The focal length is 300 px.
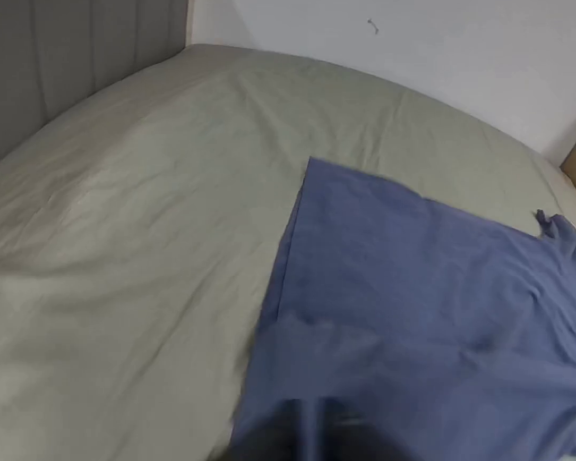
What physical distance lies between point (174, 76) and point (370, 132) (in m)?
0.45

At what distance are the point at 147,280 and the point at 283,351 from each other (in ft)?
0.42

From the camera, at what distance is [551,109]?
787 mm

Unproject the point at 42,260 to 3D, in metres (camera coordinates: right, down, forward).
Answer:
(-0.237, 0.018, 0.230)

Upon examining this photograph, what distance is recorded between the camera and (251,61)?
0.77m

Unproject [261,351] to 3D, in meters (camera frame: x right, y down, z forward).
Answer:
(-0.020, 0.088, 0.207)

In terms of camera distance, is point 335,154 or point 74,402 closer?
point 74,402

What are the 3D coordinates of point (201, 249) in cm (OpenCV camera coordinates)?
(-7.9, 1.6, 26.9)

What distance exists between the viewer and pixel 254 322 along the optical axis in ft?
0.74

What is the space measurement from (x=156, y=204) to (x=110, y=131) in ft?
0.69

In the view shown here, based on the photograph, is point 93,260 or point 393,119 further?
point 393,119

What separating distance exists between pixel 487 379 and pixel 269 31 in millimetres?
1059

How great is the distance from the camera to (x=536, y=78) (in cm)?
74.1

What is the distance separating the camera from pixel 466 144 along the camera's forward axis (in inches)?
25.06

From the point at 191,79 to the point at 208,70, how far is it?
79 mm

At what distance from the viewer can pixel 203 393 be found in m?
0.18

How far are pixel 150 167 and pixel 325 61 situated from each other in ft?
2.60

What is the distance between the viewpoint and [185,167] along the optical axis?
356mm

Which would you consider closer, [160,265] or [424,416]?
[424,416]

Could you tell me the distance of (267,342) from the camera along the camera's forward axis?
21.3cm

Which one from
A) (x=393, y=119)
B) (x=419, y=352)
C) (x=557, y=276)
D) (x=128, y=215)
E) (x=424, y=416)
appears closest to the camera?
(x=424, y=416)

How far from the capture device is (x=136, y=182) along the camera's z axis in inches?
12.75

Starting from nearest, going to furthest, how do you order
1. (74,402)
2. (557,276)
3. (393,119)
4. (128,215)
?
(74,402) → (128,215) → (557,276) → (393,119)
